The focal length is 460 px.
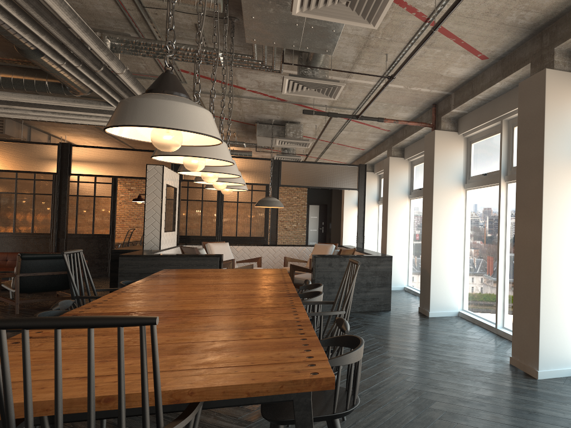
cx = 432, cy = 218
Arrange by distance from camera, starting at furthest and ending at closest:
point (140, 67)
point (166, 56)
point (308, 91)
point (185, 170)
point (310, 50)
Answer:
point (140, 67) → point (308, 91) → point (310, 50) → point (185, 170) → point (166, 56)

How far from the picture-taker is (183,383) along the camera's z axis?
1.36m

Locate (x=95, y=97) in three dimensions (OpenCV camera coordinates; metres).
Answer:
(-5.06, -1.81, 6.95)

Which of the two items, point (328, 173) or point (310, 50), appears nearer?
point (310, 50)

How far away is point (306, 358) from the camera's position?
1.64 metres

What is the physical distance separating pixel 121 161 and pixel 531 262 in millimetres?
9109

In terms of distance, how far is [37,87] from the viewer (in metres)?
5.43

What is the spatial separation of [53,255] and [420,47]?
597 centimetres

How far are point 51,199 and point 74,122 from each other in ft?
13.4

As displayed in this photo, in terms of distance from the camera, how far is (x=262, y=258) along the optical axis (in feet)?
31.6

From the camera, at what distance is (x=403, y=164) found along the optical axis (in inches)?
369

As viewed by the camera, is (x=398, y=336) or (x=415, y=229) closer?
(x=398, y=336)

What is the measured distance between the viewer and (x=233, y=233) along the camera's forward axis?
1112 cm

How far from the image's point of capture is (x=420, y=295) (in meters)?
6.98

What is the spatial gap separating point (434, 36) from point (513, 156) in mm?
1804

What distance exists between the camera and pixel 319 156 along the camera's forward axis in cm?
1236

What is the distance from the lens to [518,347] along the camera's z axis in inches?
168

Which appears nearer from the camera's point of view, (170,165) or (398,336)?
(398,336)

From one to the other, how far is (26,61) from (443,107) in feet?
16.6

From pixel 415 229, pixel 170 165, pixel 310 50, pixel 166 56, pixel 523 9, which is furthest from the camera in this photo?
pixel 170 165

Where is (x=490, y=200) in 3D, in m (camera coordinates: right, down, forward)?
(0.76, -0.24, 6.12)

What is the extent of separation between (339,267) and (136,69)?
3.56 metres

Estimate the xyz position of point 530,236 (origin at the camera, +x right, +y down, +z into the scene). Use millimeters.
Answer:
(876, 155, 4148)
